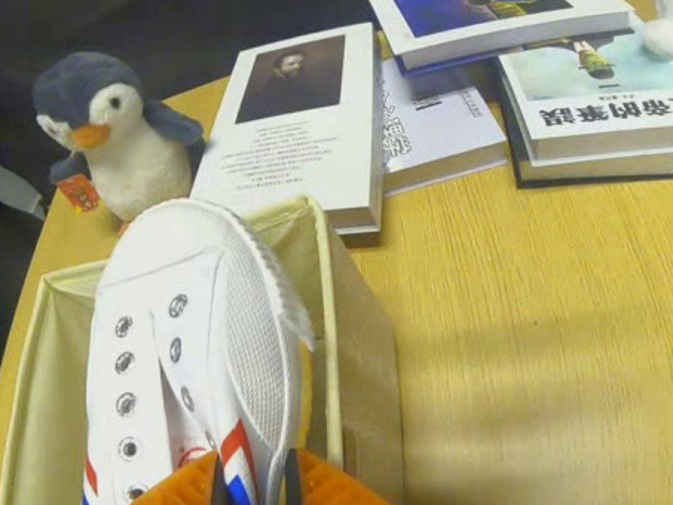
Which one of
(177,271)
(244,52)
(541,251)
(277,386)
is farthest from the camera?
(244,52)

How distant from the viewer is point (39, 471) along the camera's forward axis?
8.91 inches

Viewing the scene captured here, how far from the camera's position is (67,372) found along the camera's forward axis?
0.906 feet

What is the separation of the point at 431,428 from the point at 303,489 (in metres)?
0.236

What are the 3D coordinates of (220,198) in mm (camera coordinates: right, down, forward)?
(-100, -55, 417)

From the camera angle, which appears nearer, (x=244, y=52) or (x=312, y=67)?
(x=312, y=67)

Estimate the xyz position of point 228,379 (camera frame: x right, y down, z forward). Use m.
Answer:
(-0.031, 0.042, 0.134)

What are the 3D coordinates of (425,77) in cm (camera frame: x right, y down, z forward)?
(9.8, -20.6, 47.3)

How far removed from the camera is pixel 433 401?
333 millimetres

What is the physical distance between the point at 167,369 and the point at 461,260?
0.947ft

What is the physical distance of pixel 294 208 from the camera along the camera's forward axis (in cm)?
23.3

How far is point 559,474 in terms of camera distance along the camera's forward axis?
0.270 m

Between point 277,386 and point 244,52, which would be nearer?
point 277,386

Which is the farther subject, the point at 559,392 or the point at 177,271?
the point at 559,392

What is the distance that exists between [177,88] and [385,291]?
607mm

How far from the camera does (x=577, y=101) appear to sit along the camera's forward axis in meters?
0.339

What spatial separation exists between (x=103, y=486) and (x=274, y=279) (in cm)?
9.8

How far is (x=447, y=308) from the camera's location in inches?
14.50

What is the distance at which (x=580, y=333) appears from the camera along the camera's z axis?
319 mm

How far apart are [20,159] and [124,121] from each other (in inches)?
28.79

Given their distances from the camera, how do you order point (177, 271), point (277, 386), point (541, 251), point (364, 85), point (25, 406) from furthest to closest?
point (364, 85) > point (541, 251) > point (25, 406) > point (177, 271) > point (277, 386)

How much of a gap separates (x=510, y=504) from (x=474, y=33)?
1.386 ft

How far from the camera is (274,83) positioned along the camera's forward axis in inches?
19.32
